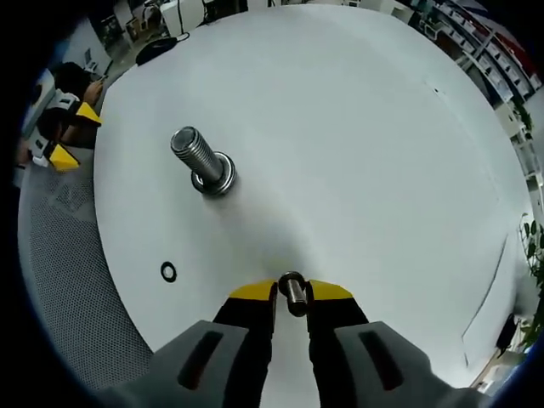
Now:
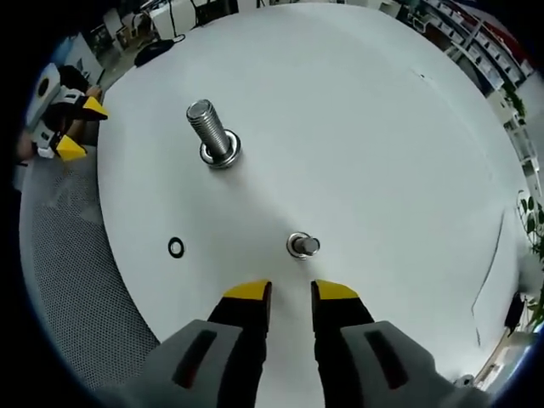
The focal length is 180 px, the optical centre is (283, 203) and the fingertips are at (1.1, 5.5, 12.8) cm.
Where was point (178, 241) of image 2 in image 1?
[171, 266]
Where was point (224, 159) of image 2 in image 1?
[218, 186]
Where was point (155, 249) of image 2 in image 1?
[149, 270]
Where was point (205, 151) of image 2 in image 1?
[196, 178]
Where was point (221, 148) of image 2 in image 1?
[213, 175]
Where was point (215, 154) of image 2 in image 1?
[207, 181]
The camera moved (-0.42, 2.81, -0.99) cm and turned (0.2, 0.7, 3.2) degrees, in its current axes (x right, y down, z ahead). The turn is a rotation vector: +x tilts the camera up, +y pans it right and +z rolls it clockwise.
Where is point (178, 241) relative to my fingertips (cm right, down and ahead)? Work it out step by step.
Match in image 1: (171, 266)
Lens distortion: too large to triangulate
Estimated depth ~ 14.1 cm
Right of the camera ~ -9.5 cm
Down from the camera ~ 3.5 cm
From the fingertips = (right, down, depth) - fingertips = (-9.5, 3.5, 14.1) - (1.1, 5.5, 12.8) = (-10.6, -2.0, 1.3) cm
If I closed now, would that point be between the fingertips? no
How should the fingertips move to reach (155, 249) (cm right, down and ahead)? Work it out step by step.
Match in image 1: (149, 270)
Lens distortion: too large to triangulate
Estimated depth ~ 13.9 cm
Right of the camera ~ -12.4 cm
Down from the camera ~ 4.5 cm
From the fingertips = (right, down, depth) - fingertips = (-12.4, 4.5, 13.9) - (1.1, 5.5, 12.8) = (-13.5, -1.0, 1.1) cm
If I closed now, would that point be between the fingertips? no
